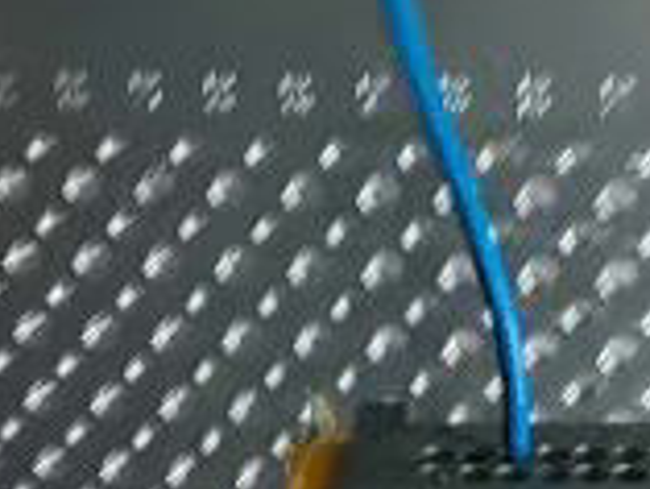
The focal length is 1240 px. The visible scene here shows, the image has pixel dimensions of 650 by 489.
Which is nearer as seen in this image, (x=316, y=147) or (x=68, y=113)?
(x=316, y=147)

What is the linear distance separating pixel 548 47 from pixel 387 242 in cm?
6.4

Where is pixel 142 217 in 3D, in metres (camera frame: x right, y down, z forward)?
(-0.046, -0.007, 0.337)

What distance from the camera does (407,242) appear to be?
313 millimetres

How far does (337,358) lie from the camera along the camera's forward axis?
32.7 centimetres

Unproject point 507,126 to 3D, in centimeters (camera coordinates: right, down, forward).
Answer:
(4.3, -2.8, 29.7)

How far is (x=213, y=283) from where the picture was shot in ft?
1.097

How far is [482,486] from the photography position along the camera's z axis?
4.71 inches

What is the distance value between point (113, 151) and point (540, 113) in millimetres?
112

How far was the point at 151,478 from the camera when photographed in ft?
1.167

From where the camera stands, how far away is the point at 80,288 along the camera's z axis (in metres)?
0.348

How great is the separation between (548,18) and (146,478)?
0.169m

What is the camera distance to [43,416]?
0.362 metres

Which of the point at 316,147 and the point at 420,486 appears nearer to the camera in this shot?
the point at 420,486

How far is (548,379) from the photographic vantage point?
308mm

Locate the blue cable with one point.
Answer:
[449,130]

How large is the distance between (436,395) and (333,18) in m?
0.098

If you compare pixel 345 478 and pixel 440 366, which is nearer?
pixel 345 478
